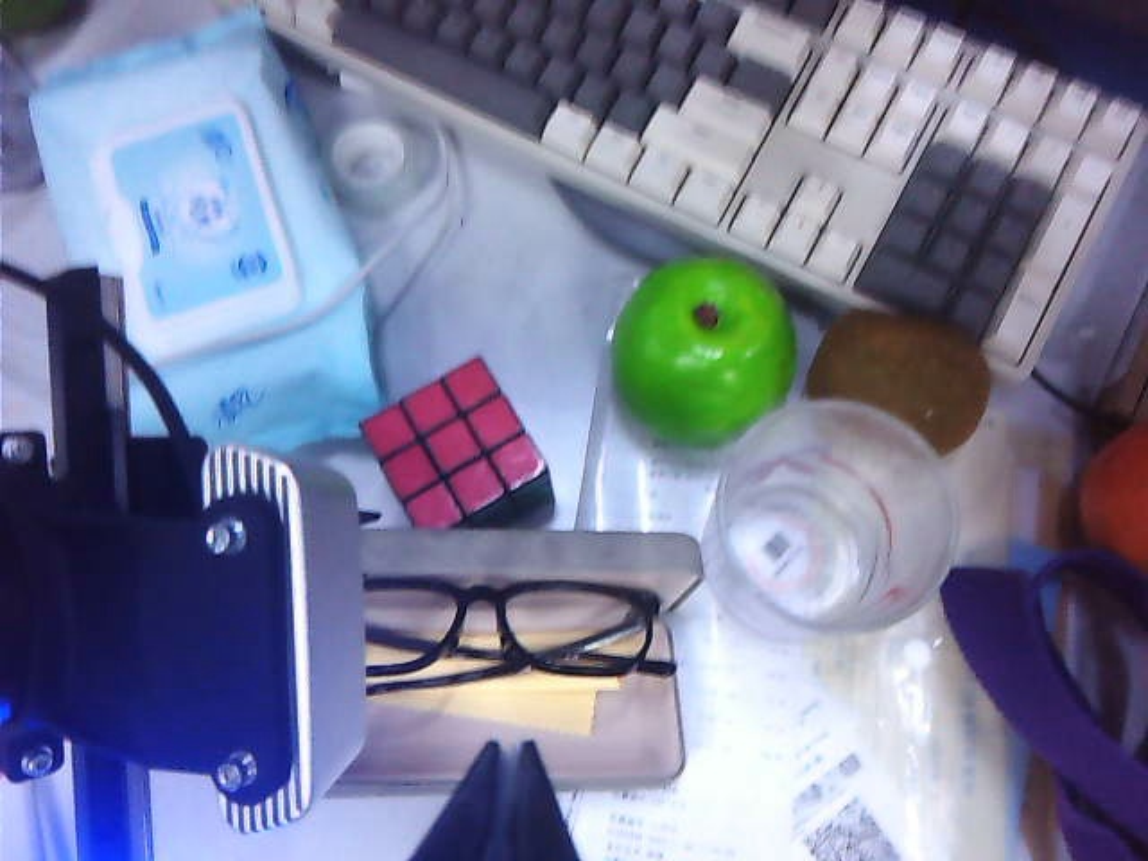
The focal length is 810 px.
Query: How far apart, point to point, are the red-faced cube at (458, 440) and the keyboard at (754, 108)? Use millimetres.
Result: 205 millimetres.
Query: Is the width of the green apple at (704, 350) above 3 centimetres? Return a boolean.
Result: True
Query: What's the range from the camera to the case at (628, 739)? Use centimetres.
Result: 34.0 centimetres.
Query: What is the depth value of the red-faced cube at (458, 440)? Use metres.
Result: 0.324 metres.
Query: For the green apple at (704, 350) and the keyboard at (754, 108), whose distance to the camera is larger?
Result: The keyboard.
